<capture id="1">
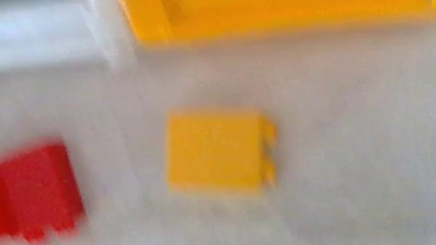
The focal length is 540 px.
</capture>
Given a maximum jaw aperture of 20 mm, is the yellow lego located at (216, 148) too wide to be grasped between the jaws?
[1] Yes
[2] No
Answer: [1] Yes
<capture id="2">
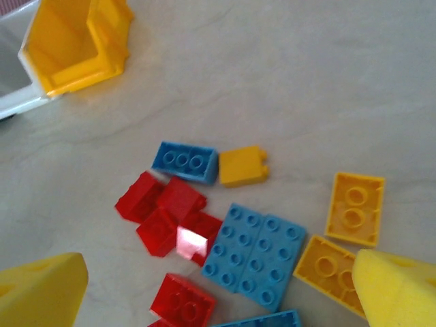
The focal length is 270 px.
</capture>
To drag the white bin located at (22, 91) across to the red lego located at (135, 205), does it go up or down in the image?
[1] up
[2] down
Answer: [2] down
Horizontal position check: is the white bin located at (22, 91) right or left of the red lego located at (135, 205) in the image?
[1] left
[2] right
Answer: [1] left
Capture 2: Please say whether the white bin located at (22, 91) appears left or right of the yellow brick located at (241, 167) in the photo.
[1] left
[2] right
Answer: [1] left
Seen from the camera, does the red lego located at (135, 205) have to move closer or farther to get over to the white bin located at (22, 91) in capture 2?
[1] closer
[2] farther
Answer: [2] farther
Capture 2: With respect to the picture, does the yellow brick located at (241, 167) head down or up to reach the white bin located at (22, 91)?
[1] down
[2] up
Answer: [2] up
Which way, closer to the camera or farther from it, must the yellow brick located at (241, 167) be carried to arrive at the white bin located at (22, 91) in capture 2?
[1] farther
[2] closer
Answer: [1] farther
